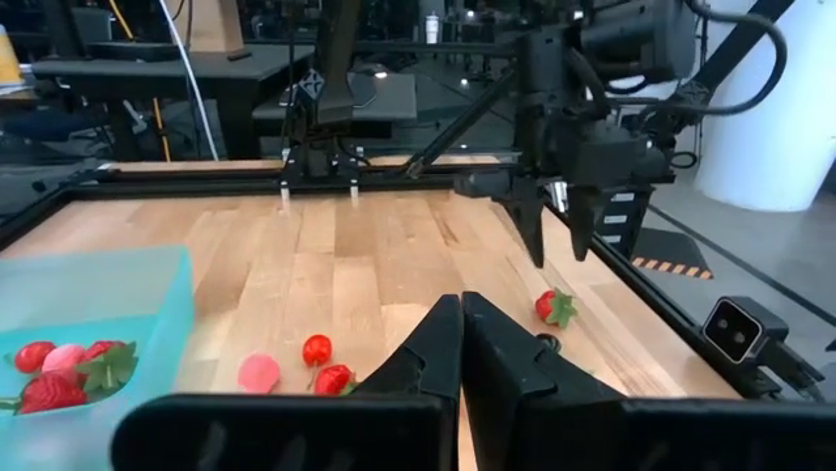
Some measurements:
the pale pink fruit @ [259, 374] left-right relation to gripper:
Left.
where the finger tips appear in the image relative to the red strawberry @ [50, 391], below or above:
Above.
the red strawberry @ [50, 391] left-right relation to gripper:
Left.
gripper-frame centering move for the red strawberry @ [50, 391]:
27 cm left; 14 cm down.
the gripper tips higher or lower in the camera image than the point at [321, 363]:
Higher.
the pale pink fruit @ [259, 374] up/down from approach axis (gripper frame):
15 cm down.
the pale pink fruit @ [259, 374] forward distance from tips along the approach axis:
17 cm.
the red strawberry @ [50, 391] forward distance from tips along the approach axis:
14 cm.
